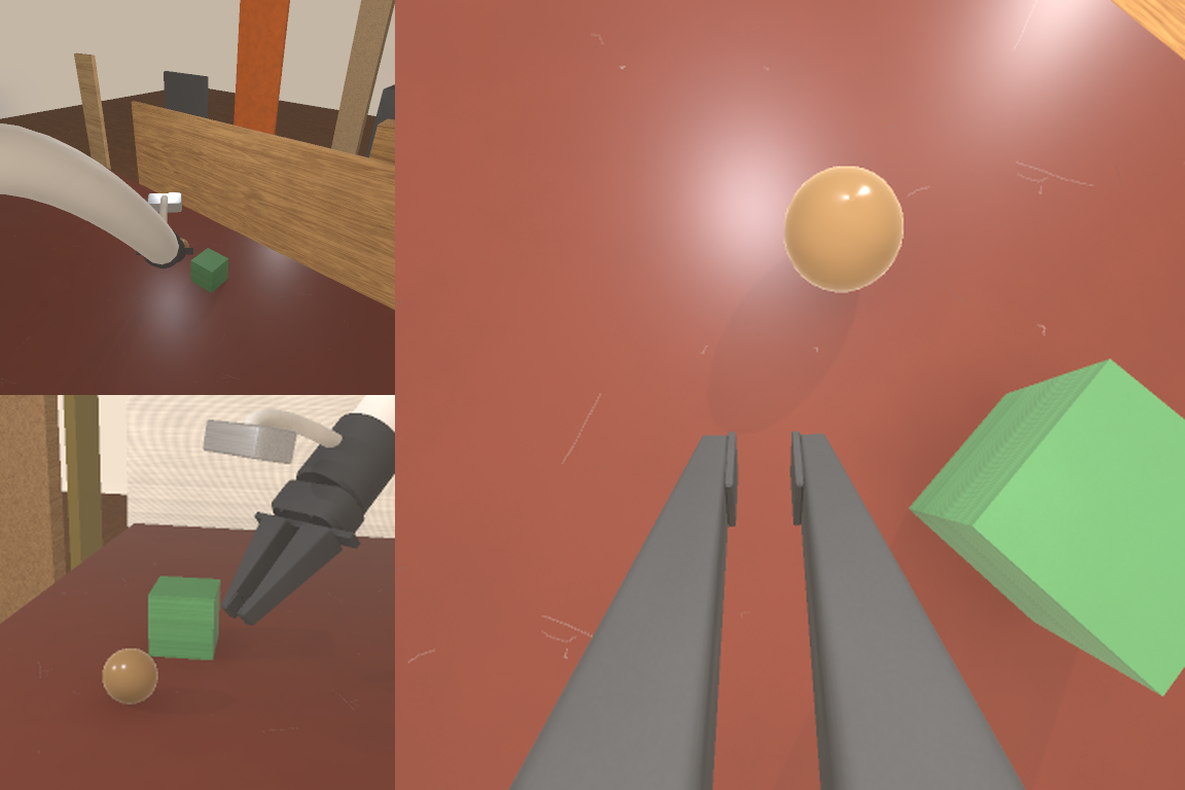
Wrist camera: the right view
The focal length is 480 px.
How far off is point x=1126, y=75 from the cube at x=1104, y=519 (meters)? roughly 0.204 m
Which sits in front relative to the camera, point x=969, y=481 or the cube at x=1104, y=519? the cube at x=1104, y=519
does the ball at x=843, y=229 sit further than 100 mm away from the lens yes
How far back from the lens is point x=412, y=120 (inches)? roughly 7.9 in
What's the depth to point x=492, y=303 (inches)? roughly 7.4 in
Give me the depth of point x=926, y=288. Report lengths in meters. roughly 0.195 m
